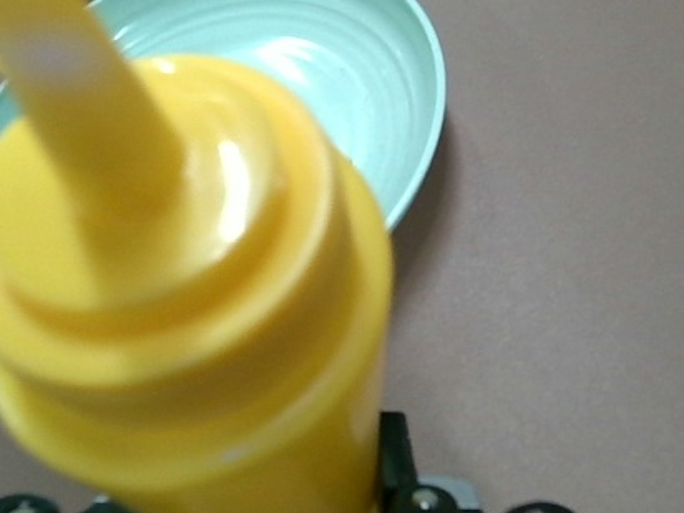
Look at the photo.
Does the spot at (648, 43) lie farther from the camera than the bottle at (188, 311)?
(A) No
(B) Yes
B
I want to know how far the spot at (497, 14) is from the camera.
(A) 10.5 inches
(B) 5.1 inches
A
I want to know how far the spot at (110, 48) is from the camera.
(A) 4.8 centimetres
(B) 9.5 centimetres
A
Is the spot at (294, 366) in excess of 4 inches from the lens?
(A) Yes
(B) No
B
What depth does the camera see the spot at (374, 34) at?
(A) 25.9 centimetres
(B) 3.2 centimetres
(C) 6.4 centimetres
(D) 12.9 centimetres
A
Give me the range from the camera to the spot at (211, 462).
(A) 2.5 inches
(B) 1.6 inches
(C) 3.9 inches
A
